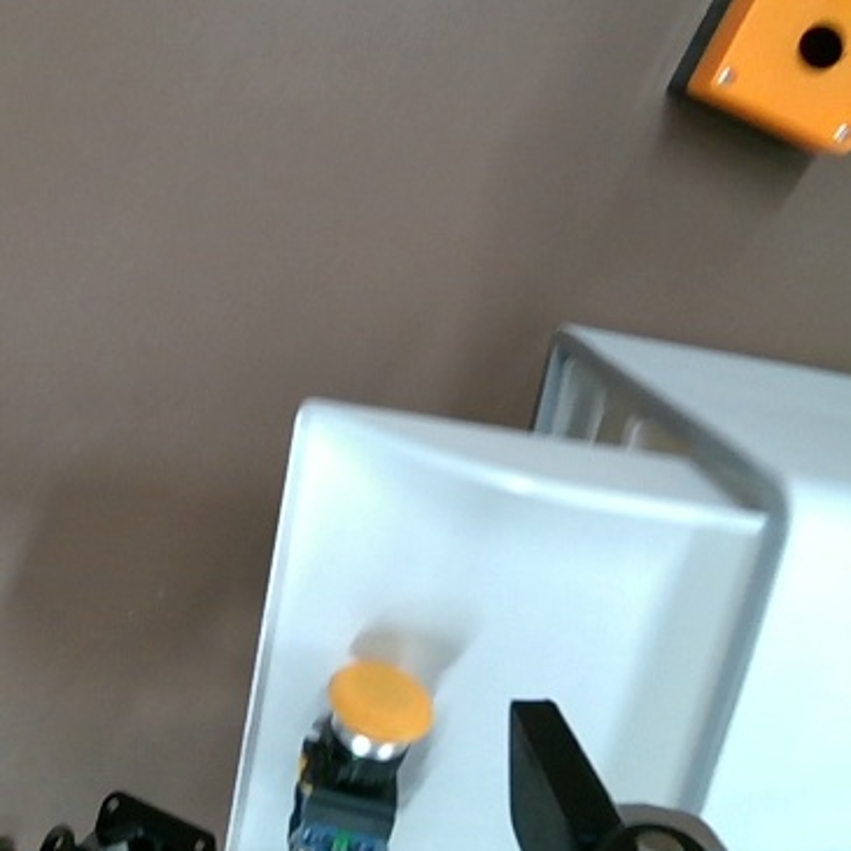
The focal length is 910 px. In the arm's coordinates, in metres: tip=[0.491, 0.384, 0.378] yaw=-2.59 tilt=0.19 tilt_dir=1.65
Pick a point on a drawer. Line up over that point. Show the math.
Drawer: pixel (486, 528)
Going straight down, the gripper lands at: (302, 453)
Offset right in the picture ≈ 0.060 m
Offset up in the picture ≈ -0.024 m
Picture right, in the arm's axes = (cos(yaw), sin(yaw)) = (cos(-2.59), sin(-2.59)) = (-0.852, -0.524)
Picture up, in the arm's axes = (-sin(yaw), cos(yaw)) = (0.524, -0.852)
Move = offset right × picture right + offset up × picture up = 0.060 × (-0.852, -0.524) + (-0.024) × (0.524, -0.852) = (-0.064, -0.011) m
Goal = tip + move = (0.491, 0.384) + (-0.064, -0.011) = (0.427, 0.373) m
Length of the move = √((-0.064)² + (-0.011)²) = 0.065 m
Lined up before the move (within 0.02 m)? 0.065 ≥ 0.02, so no
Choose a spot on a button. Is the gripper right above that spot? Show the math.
Button: pixel (357, 754)
Going straight down, the gripper lands at: (302, 453)
Offset right in the picture ≈ 0.019 m
Offset up in the picture ≈ -0.100 m
Picture right, in the arm's axes = (cos(yaw), sin(yaw)) = (cos(-2.59), sin(-2.59)) = (-0.852, -0.524)
Picture up, in the arm's axes = (-sin(yaw), cos(yaw)) = (0.524, -0.852)
Move = offset right × picture right + offset up × picture up = 0.019 × (-0.852, -0.524) + (-0.100) × (0.524, -0.852) = (-0.069, 0.075) m
Goal = tip + move = (0.491, 0.384) + (-0.069, 0.075) = (0.422, 0.459) m
Length of the move = √((-0.069)² + 0.075²) = 0.102 m
Lined up (within 0.02 m)? 0.102 ≥ 0.02, so no
